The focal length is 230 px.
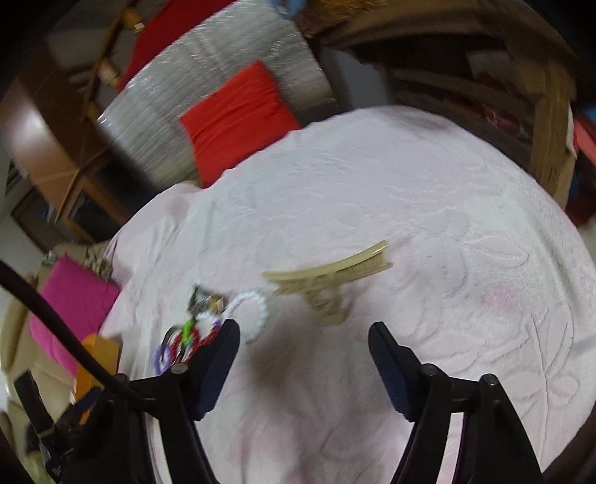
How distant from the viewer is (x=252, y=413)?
6.92 inches

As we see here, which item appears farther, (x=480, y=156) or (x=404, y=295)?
(x=480, y=156)

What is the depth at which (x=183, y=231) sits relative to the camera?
516mm

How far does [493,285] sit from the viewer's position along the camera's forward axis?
147 millimetres

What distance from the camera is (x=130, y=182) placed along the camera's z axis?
0.875 metres

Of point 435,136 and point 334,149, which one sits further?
point 334,149

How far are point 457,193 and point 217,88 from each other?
94.2 cm

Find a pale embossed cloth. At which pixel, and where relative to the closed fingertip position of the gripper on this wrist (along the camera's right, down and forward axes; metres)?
[447,209], offset (0.161, -0.096, 0.083)

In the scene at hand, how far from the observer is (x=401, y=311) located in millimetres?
179

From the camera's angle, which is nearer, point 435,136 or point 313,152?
point 435,136

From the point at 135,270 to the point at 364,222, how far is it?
74.7cm

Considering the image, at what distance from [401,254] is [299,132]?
0.499 m

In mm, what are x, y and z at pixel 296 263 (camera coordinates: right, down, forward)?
(-6, 1, 266)

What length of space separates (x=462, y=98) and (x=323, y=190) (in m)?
0.671

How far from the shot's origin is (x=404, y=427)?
0.402 ft

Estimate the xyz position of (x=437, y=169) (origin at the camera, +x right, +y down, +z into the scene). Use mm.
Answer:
(184, -125, 251)

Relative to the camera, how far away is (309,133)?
20.39 inches

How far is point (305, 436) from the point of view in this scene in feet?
0.485
